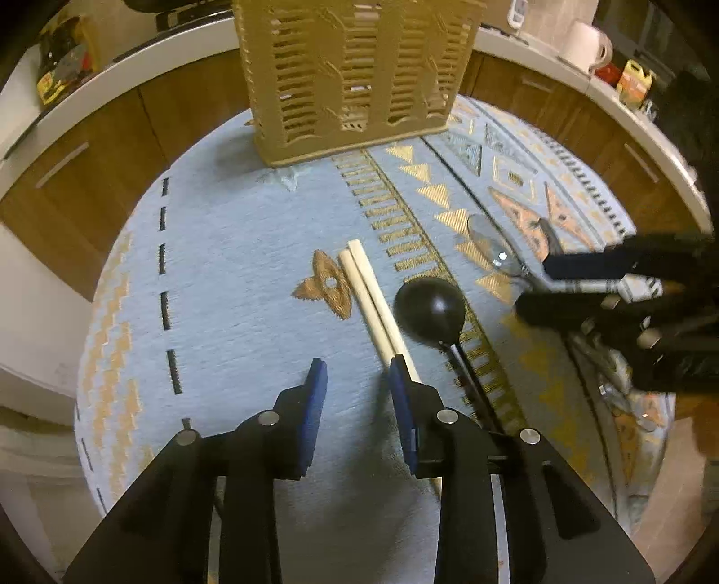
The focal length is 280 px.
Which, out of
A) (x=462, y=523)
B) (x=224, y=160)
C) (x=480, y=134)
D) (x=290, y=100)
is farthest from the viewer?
(x=480, y=134)

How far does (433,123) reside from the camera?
21.9 centimetres

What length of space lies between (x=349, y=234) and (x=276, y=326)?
7.2 cm

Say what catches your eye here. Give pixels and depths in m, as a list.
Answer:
- chopsticks (368, 292): 0.153 m
- table (224, 270): 0.155 m

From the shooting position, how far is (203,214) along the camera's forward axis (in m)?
0.172

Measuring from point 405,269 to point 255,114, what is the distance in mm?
152

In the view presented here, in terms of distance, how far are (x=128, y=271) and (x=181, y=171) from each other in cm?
10.3

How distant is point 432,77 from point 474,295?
0.178 meters

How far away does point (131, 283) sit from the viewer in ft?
0.480

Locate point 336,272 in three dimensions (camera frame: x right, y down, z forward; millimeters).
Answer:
(-13, -14, 158)

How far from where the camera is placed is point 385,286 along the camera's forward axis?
0.157 meters

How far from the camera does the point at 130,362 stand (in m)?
0.125

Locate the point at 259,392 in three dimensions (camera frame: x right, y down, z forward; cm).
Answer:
(-5.1, 4.8, 12.8)

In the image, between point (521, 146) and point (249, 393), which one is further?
point (521, 146)

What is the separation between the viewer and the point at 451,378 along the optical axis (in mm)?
137

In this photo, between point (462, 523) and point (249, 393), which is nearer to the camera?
point (462, 523)

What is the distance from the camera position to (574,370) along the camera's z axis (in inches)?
5.56

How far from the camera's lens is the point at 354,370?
136mm
